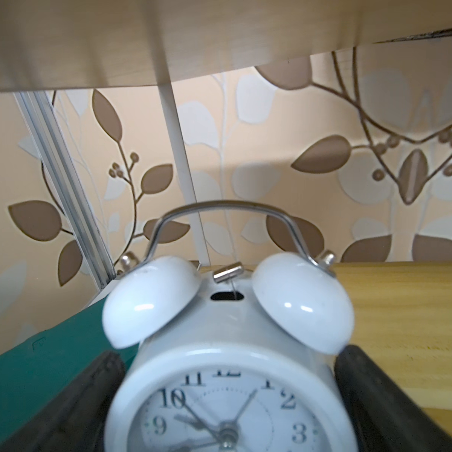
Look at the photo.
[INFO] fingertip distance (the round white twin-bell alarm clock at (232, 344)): 0.030 meters
